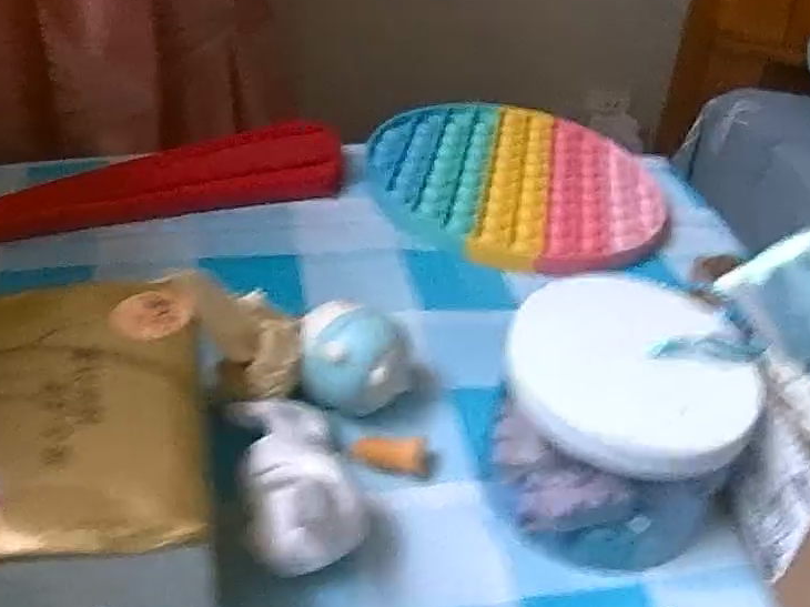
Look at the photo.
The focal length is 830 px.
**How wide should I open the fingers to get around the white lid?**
about 9.7 cm

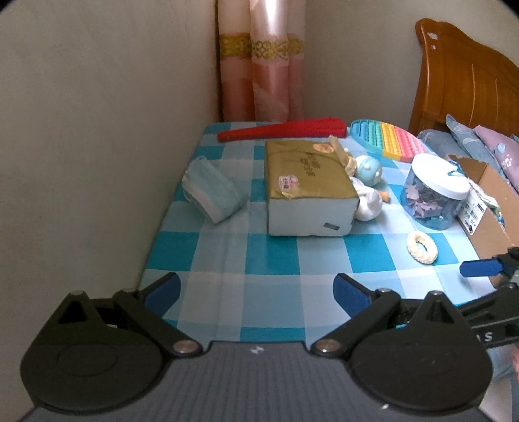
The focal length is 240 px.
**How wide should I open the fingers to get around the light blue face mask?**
about 5.5 cm

